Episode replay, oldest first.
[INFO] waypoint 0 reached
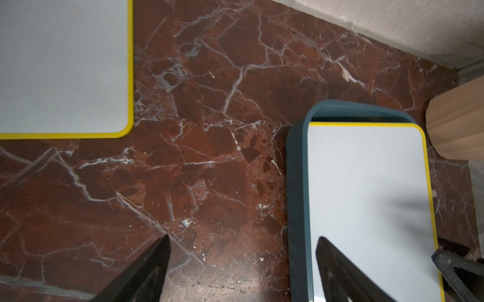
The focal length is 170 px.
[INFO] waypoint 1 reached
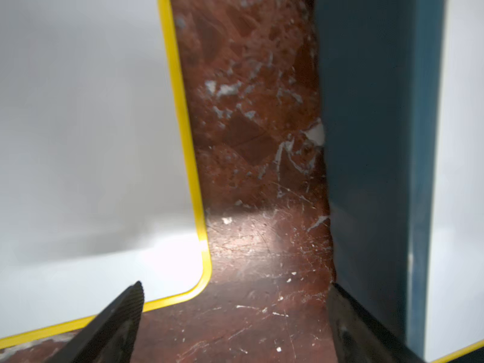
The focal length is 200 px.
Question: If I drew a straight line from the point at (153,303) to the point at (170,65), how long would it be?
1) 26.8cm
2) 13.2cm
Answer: 2

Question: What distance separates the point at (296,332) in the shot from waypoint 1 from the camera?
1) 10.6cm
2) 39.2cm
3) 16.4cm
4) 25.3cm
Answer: 3

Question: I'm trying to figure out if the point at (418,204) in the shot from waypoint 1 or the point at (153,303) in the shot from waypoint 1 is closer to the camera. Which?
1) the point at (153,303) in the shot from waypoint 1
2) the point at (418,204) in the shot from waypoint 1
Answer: 2

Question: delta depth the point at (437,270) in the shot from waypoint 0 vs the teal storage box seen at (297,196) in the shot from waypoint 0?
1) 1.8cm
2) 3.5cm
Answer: 2

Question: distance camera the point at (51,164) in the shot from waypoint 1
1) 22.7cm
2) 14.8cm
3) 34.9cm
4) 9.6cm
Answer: 4

